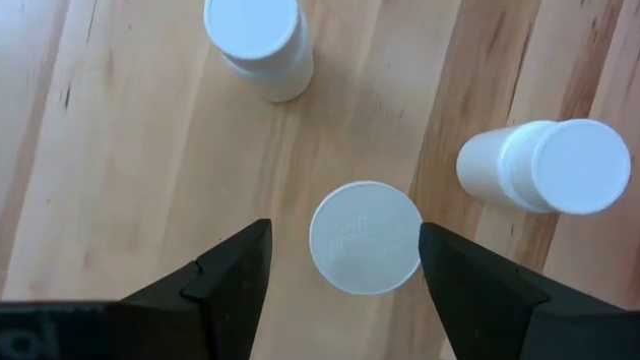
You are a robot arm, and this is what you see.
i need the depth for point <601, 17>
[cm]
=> 18.4 cm
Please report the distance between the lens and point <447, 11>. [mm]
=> 187 mm
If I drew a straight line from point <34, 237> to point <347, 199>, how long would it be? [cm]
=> 20.0 cm
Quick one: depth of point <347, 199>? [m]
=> 0.127 m
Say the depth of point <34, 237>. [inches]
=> 7.8 in
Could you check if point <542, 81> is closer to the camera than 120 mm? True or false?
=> False
